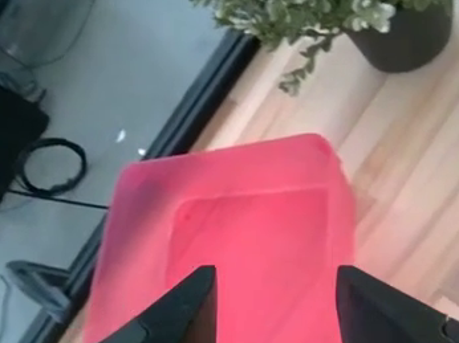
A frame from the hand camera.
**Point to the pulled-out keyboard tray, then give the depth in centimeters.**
I can't tell, because I don't see any pulled-out keyboard tray.

